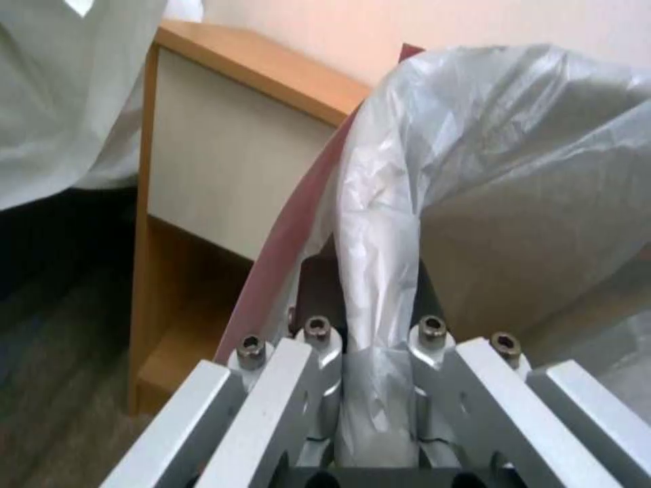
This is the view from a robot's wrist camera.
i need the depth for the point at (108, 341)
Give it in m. 0.608 meters
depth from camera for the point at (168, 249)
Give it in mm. 497 millimeters
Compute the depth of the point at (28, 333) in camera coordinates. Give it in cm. 55.6 centimeters
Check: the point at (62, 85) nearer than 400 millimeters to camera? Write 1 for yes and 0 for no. 1
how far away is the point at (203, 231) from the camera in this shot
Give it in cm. 40.4 centimeters
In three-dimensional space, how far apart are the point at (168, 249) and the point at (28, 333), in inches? 11.6 inches
